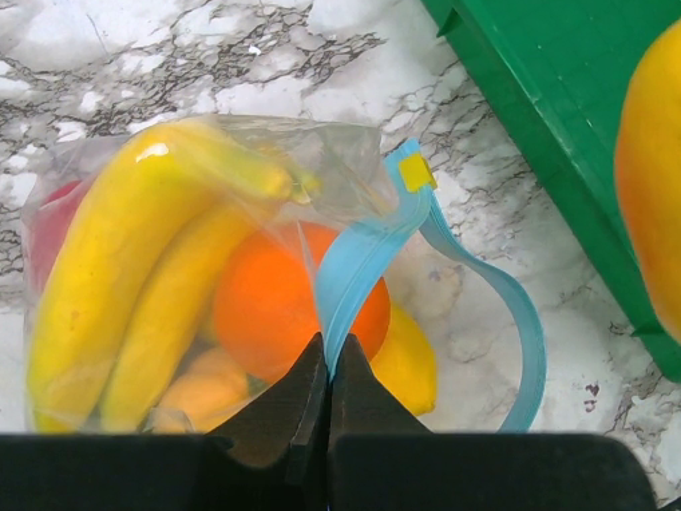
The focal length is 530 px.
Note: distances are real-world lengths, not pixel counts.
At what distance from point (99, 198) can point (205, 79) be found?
0.191m

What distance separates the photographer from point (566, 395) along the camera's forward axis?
1.144 feet

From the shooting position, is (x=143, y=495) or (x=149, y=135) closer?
(x=143, y=495)

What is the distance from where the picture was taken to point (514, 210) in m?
0.366

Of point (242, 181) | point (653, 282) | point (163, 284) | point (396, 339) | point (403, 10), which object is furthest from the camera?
point (403, 10)

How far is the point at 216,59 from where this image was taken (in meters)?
0.362

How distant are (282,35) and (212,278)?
22.0cm

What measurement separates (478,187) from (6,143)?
12.19 inches

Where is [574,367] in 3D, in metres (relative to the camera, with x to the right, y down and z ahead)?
(0.162, 0.077, 0.352)

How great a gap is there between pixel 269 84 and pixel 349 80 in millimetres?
55

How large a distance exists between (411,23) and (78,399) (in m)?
0.322

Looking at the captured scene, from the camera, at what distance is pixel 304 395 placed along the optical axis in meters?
0.095

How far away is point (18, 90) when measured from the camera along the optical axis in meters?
0.346

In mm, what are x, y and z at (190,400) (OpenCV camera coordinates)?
(-67, 65, 234)

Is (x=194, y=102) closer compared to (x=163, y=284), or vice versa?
(x=163, y=284)

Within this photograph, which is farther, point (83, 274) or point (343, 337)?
point (83, 274)

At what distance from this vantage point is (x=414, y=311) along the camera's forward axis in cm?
34.8

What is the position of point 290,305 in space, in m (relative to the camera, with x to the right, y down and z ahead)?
(-0.020, 0.021, 0.217)

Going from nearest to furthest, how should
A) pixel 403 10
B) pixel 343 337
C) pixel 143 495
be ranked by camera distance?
pixel 143 495, pixel 343 337, pixel 403 10

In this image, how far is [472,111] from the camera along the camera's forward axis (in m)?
0.375

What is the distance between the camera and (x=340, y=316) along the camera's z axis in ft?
0.408

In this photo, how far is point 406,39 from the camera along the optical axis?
37.9 centimetres

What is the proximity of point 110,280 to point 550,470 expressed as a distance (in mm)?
198
